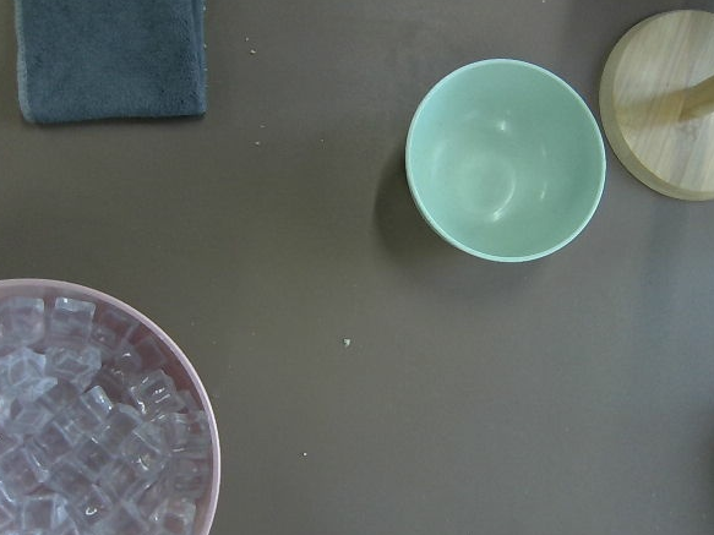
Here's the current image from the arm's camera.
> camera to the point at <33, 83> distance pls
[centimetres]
Roughly 38.2 centimetres
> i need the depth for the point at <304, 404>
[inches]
Roughly 15.7 inches
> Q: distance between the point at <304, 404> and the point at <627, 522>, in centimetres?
Roughly 25.4 centimetres
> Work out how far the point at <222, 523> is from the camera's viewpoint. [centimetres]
Roughly 38.7 centimetres
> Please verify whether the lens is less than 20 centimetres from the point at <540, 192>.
No
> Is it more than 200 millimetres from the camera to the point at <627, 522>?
Yes
